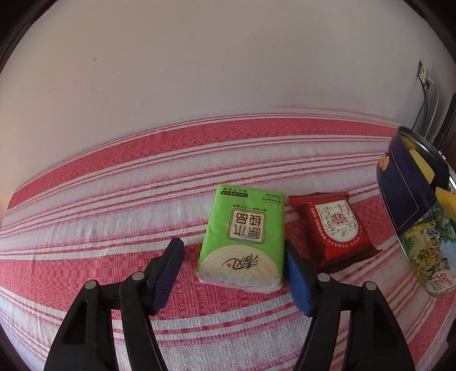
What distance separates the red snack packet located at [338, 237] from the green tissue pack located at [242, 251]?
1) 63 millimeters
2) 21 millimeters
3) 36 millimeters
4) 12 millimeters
1) 63 millimeters
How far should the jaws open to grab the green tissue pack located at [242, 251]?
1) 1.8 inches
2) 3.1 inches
1) 1.8 inches
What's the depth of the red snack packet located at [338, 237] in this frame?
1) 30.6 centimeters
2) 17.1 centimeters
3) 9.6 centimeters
3) 9.6 centimeters
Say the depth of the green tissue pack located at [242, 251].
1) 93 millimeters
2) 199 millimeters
1) 93 millimeters
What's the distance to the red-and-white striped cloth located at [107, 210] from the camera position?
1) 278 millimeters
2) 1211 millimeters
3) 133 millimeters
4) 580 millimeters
3) 133 millimeters
